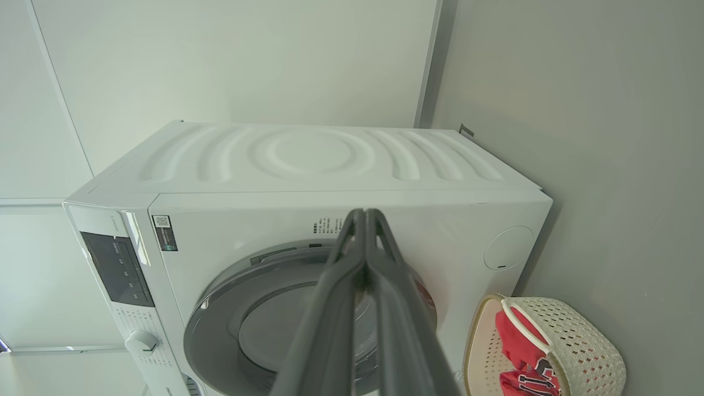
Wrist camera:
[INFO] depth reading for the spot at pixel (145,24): 86.5cm
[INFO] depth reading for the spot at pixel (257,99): 100.4cm
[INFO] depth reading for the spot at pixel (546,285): 59.9cm
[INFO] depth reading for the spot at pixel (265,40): 93.0cm
